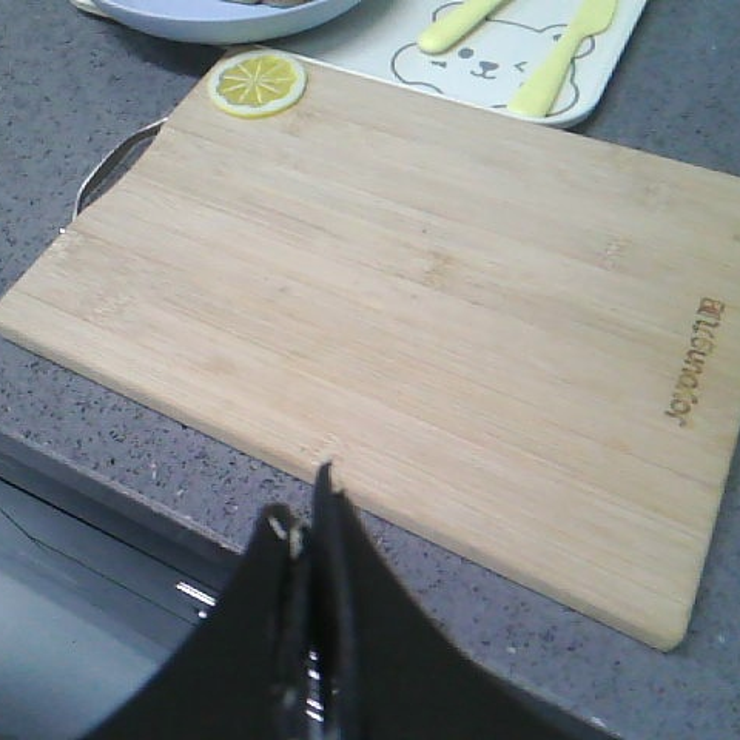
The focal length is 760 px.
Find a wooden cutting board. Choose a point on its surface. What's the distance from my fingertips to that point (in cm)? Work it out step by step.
Where the fingertips would meet: at (313, 560), depth ~ 11.7 cm
Wooden cutting board: at (492, 312), depth ~ 35.0 cm
Ahead = object depth - fingertip depth = 35.0 - 11.7 = 23.3 cm
Right of the fingertips ~ 8.8 cm
Down from the fingertips ~ -5.0 cm
Total distance = sqrt(ahead**2 + right**2 + down**2) = sqrt(23.3**2 + 8.8**2 + (-5.0)**2) = 25.4 cm
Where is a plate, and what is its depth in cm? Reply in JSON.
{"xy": [195, 26], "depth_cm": 45.4}
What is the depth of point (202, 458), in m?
0.34
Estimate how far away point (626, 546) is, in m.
0.29
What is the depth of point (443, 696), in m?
0.07
